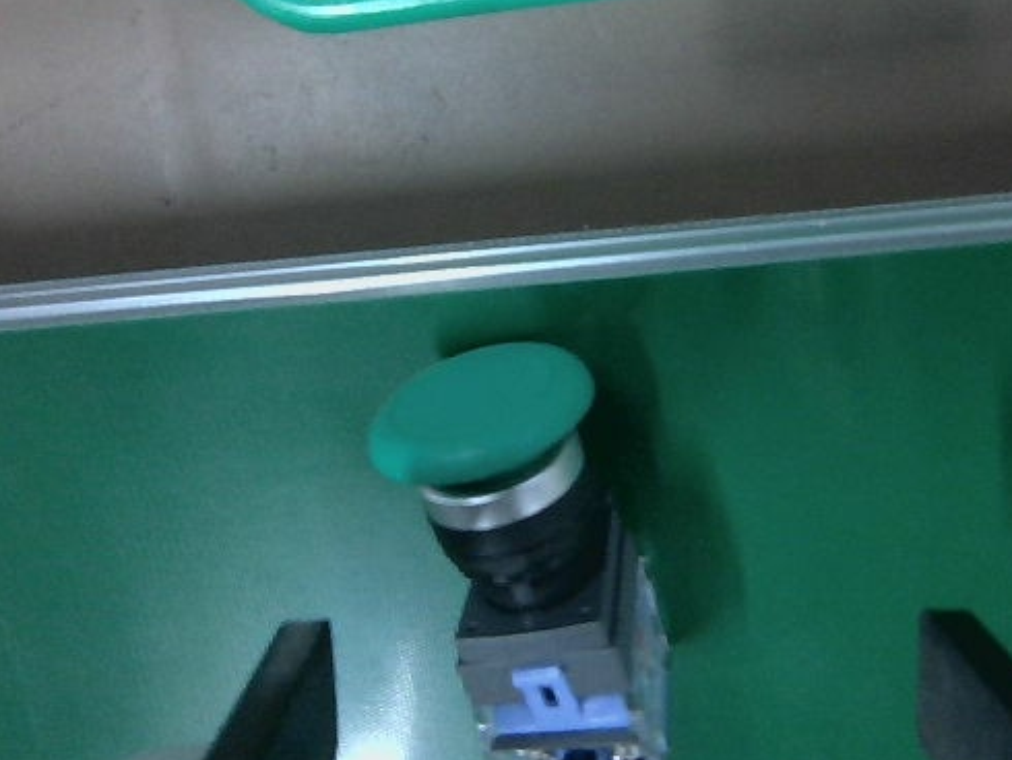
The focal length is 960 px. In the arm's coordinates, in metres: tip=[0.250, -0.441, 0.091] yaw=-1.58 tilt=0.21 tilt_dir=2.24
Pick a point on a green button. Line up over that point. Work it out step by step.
Green button: at (484, 409)
Going straight down, the gripper lands at: (620, 637)
Offset right in the picture ≈ -0.023 m
Offset up in the picture ≈ 0.037 m
Picture right, in the arm's axes = (cos(yaw), sin(yaw)) = (cos(-1.58), sin(-1.58)) = (-0.009, -1.000)
Picture up, in the arm's axes = (-sin(yaw), cos(yaw)) = (1.000, -0.009)
Move = offset right * picture right + offset up * picture up = -0.023 * (-0.009, -1.000) + 0.037 * (1.000, -0.009) = (0.037, 0.023) m
Target = tip + move = (0.250, -0.441) + (0.037, 0.023) = (0.287, -0.418) m
Distance to move = sqrt(0.037^2 + 0.023^2) = 0.044 m
Lined up to begin with (within 0.02 m)? 0.044 >= 0.02, so no
